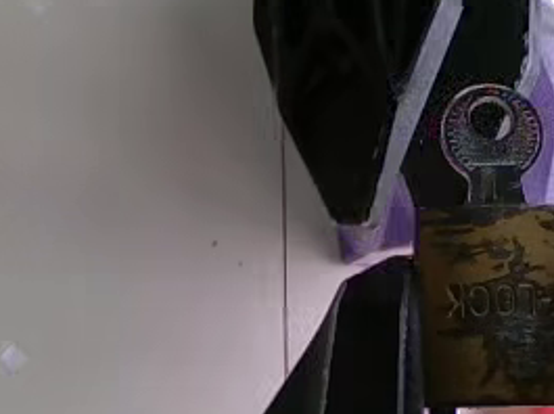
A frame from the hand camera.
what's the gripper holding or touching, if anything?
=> looks like a bit of purple material
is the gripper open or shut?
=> mostly closed
How far off is the brass padlock located at (517,308) from whoever took this picture? Answer in mm.
=> 92
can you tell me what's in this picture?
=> a close view of black gripper fingers with some purple material by their tips, next to a worn brass padlock with a key in it, over a pale surface with a thin dark seam.
Range to point (316,406)? Answer in mm.
=> 69
I want to know how far point (358,47) is from the camera. Answer in mm.
=> 98
Camera distance of point (412,32)? Answer in mm.
=> 96
